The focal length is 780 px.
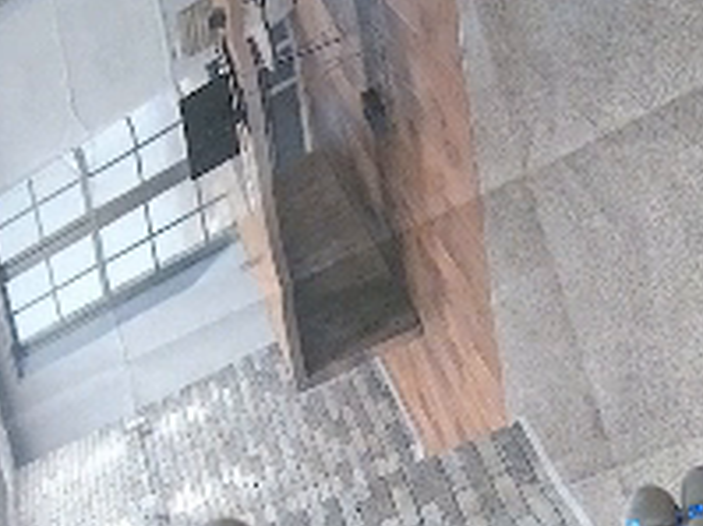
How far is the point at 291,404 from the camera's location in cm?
66.5

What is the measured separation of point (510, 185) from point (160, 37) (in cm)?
39.0

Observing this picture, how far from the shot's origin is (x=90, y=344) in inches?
31.35

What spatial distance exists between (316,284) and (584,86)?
0.259 metres

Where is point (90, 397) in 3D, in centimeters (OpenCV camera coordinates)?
(-23.2, 12.1, 78.3)

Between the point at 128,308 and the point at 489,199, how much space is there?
1.179 ft

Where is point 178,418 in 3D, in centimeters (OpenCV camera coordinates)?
(-14.5, 13.0, 72.4)

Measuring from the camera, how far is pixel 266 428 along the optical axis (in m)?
0.672

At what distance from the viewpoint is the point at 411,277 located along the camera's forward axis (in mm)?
631

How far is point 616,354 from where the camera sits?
52.7 cm

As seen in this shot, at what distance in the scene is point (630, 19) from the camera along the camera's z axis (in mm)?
582

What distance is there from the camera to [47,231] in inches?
33.75

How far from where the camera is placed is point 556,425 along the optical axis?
0.539m

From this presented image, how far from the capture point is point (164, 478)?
718mm

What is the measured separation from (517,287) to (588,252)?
0.190ft

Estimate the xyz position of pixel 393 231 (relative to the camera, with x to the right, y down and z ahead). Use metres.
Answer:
(0.039, -0.020, 0.649)

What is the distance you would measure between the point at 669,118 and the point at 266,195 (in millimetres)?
344
